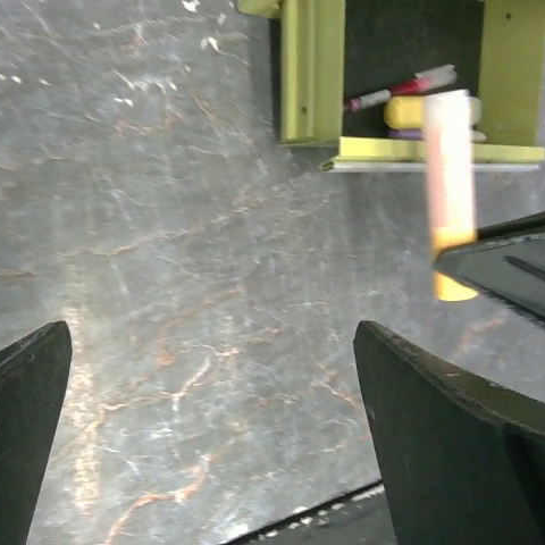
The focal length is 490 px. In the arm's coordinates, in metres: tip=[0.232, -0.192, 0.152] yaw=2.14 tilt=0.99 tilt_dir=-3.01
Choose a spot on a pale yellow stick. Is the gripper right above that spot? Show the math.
Pale yellow stick: pixel (450, 173)
Spot straight below the gripper: (74, 303)
Offset right in the image ≈ 0.174 m
Offset up in the image ≈ 0.070 m
Image right, in the arm's axes = (cos(yaw), sin(yaw)) = (cos(2.14), sin(2.14)) = (-0.539, 0.842)
Image up, in the arm's axes = (-sin(yaw), cos(yaw)) = (-0.842, -0.539)
Move = offset right × image right + offset up × image up = 0.174 × (-0.539, 0.842) + 0.070 × (-0.842, -0.539) = (-0.153, 0.109) m
Target = tip + move = (0.232, -0.192) + (-0.153, 0.109) = (0.079, -0.083) m
Distance to move = √((-0.153)² + 0.109²) = 0.188 m
Lined up (within 0.02 m)? 0.188 ≥ 0.02, so no
